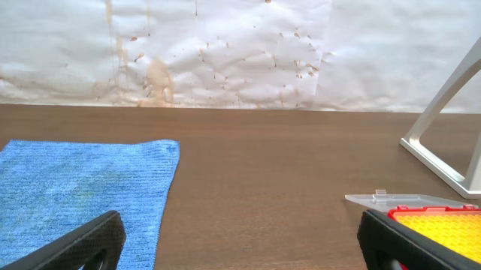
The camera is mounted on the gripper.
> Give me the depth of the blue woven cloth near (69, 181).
From the viewpoint of this photo, the blue woven cloth near (69, 181) is 360 mm away.
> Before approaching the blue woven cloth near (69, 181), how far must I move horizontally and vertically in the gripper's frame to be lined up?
In gripper coordinates, pointing the fingers straight at the blue woven cloth near (69, 181) calls for a shift of 261 mm to the left and 147 mm down.
